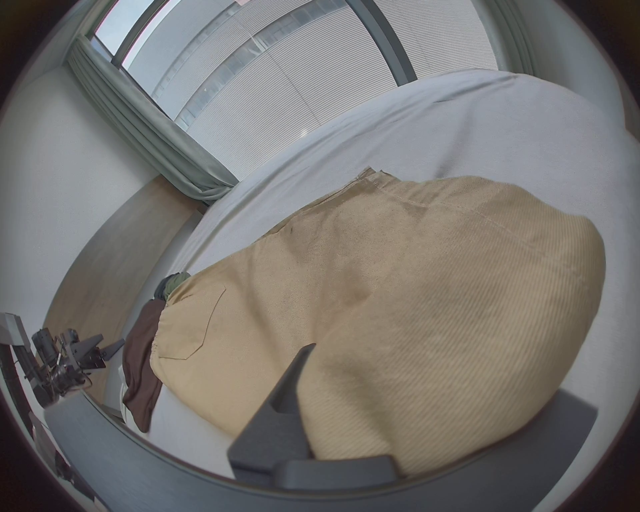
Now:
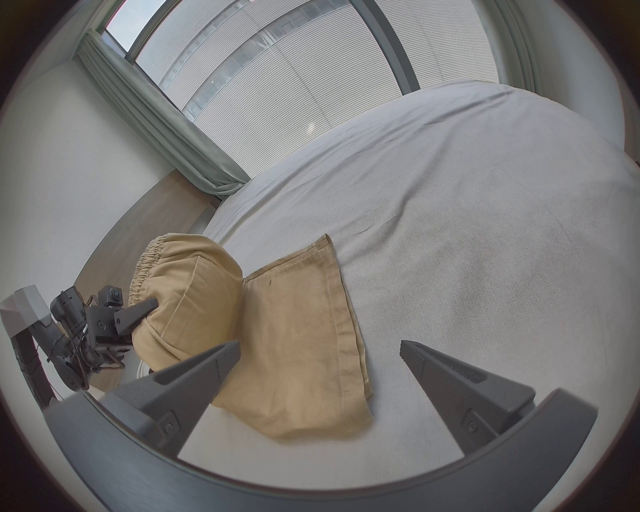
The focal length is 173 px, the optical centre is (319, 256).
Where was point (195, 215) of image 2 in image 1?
[180, 223]
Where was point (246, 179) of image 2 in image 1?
[234, 182]
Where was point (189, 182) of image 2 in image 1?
[174, 187]
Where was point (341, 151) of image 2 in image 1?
[335, 139]
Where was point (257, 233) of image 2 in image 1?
[234, 239]
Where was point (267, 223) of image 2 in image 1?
[246, 227]
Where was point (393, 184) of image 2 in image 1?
[412, 161]
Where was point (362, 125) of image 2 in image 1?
[358, 115]
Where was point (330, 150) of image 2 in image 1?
[322, 140]
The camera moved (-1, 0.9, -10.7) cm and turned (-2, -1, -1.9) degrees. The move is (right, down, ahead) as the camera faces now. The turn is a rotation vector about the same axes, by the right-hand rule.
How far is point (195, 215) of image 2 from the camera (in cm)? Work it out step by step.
Match in image 1: (180, 223)
Lens distortion: too large to triangulate
Depth by eye: about 106.7 cm
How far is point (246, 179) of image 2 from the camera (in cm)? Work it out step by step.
Match in image 1: (234, 182)
Lens distortion: too large to triangulate
Depth by eye: about 123.4 cm
